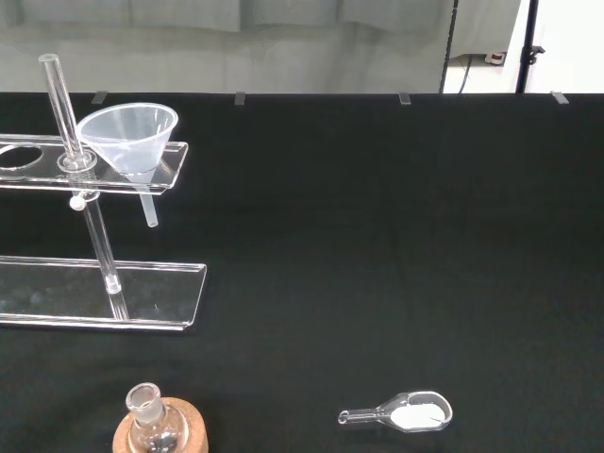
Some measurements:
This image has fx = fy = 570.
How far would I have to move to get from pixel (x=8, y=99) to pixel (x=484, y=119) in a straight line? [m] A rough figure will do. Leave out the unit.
0.83
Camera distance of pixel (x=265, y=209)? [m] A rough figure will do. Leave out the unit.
0.80
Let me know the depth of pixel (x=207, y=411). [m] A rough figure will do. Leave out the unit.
0.55
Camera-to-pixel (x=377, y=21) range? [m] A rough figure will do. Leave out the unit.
1.30
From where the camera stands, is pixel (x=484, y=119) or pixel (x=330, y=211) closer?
pixel (x=330, y=211)
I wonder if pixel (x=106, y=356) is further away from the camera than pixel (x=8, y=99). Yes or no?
No.
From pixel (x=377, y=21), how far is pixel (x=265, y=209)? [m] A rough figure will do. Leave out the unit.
0.71
